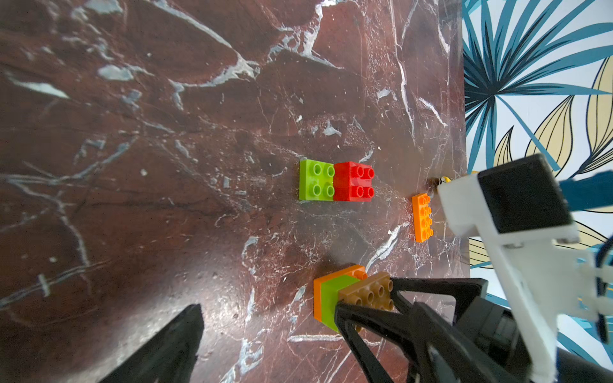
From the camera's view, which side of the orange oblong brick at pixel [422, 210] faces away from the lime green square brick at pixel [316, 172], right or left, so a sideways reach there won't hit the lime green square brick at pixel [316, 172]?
right
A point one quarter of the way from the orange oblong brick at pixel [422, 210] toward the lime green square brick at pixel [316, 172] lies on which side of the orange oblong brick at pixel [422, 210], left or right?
left
